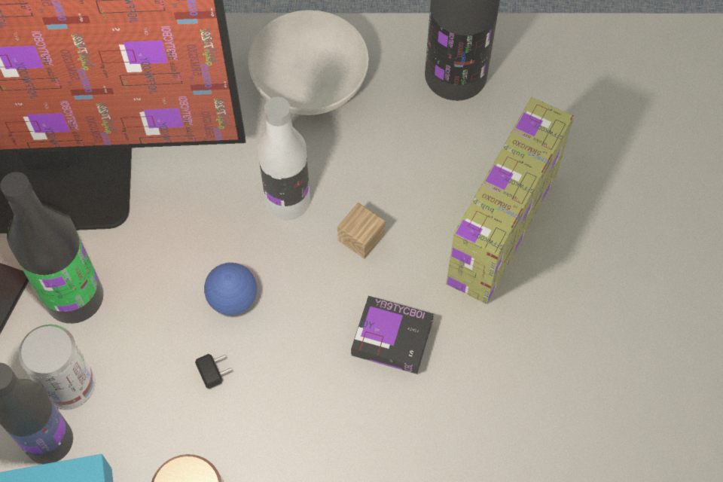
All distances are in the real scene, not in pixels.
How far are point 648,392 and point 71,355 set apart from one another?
702 millimetres

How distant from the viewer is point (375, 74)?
1.726m

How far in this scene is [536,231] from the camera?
63.71 inches

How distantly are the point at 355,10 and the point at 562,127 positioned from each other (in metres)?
1.196

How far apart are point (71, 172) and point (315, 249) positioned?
13.65 inches

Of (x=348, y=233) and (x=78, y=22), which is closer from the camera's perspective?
(x=78, y=22)

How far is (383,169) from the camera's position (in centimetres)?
165.9

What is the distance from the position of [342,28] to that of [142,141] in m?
0.335

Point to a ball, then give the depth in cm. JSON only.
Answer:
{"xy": [230, 288], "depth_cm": 151.2}

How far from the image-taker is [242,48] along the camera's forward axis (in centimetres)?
174.5

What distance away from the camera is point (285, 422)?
1.504 metres

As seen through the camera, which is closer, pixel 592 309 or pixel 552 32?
pixel 592 309

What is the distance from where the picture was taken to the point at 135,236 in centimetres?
161.5

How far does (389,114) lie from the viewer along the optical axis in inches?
66.83

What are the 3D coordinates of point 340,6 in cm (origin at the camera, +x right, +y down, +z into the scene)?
(-4.4, -50.3, 262.9)

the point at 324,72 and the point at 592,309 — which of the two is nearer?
the point at 592,309

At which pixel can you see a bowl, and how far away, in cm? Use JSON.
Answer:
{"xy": [309, 61], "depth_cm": 173.1}

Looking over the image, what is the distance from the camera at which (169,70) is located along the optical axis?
143.6 centimetres

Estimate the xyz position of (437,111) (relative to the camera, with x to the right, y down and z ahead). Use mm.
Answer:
(106, -179, 1699)
